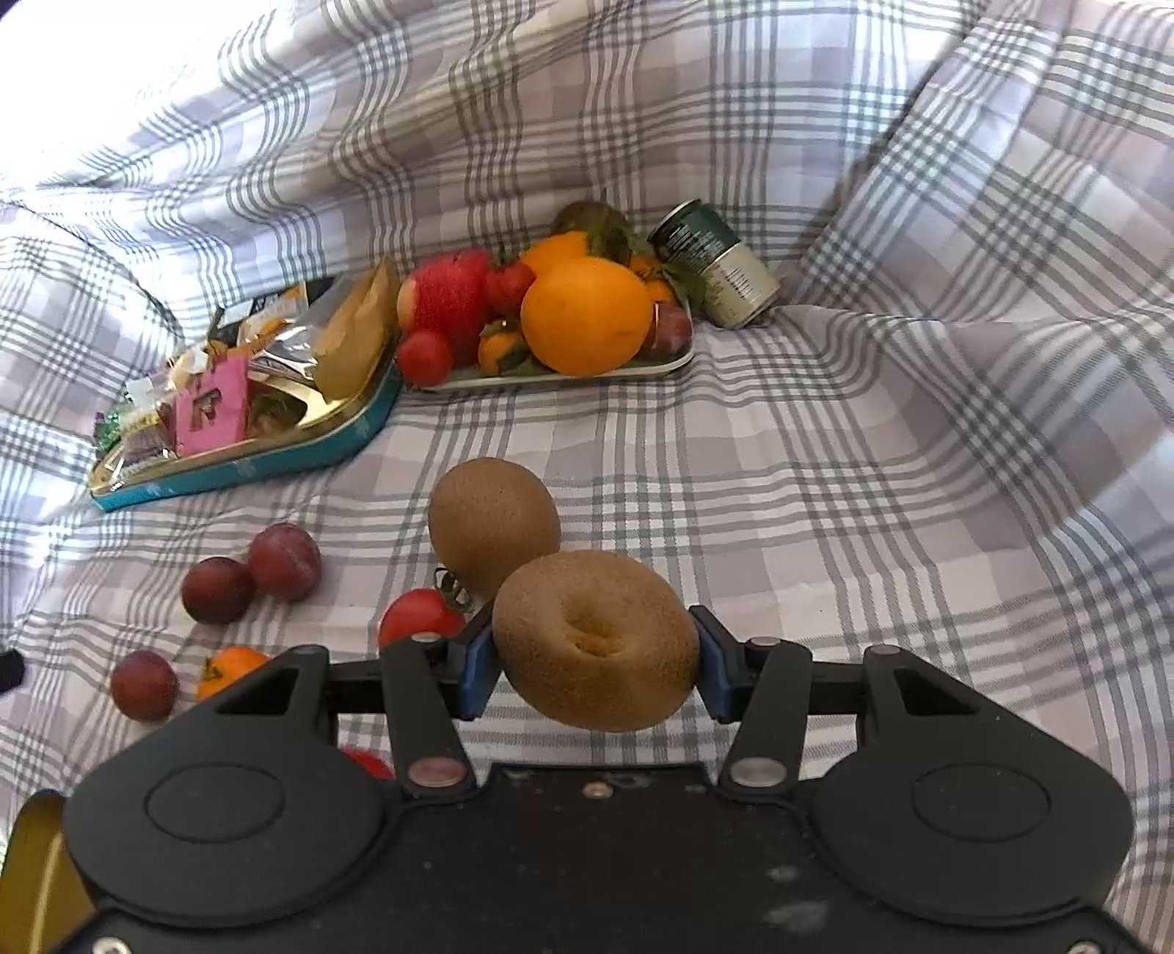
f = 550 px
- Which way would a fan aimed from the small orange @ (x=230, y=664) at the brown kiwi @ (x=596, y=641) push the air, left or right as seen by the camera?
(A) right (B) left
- (A) right
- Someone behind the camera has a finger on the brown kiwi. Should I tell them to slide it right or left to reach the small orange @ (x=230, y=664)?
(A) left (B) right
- (A) left
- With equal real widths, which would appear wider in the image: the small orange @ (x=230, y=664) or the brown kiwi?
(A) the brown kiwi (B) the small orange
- (A) the brown kiwi
